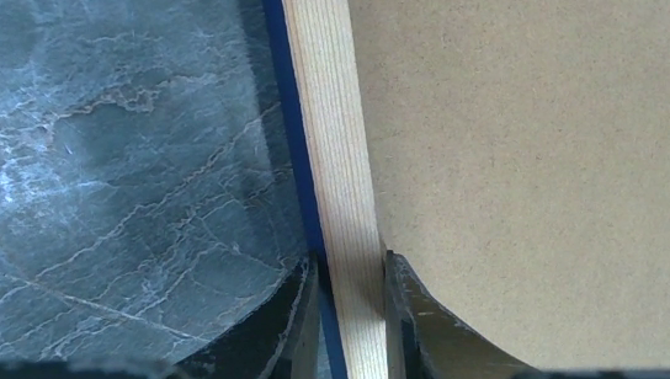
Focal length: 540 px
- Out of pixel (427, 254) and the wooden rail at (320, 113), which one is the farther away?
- Pixel (427, 254).
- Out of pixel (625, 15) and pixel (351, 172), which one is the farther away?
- Pixel (625, 15).
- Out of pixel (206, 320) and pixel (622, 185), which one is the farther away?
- Pixel (622, 185).
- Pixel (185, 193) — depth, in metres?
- About 0.137 m.
